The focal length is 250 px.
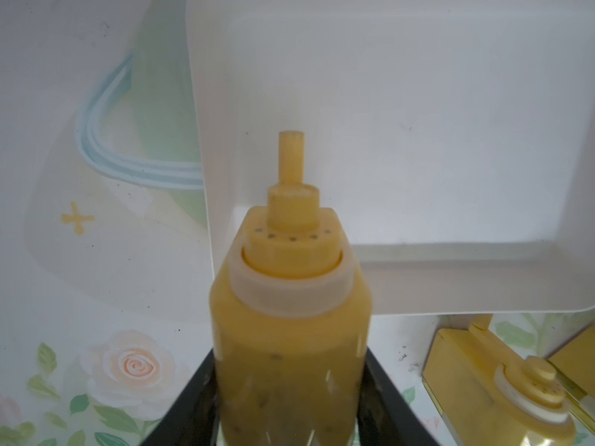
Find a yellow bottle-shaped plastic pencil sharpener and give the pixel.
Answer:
[289,309]

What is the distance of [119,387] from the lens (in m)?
0.235

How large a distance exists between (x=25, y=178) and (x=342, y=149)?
0.228 meters

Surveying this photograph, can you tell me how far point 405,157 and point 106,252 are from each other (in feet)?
0.776

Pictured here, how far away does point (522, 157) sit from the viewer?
0.593 ft

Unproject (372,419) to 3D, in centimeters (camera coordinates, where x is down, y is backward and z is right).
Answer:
(4.5, -6.3, 1.8)

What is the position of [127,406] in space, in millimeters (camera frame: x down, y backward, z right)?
(166, -242, -165)

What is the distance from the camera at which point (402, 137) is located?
6.81 inches

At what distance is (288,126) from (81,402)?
0.309 metres

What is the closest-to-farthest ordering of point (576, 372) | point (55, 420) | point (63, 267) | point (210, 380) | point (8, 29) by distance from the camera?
point (210, 380) → point (8, 29) → point (63, 267) → point (576, 372) → point (55, 420)

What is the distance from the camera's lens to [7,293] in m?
0.202

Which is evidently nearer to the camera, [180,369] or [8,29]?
[8,29]

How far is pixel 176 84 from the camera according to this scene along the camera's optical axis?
159 millimetres

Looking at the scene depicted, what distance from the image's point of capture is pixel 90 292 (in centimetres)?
20.4

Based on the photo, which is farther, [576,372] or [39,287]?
[576,372]

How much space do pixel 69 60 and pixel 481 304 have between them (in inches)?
12.30

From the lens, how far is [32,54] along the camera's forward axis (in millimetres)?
151

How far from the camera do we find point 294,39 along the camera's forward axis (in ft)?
0.499
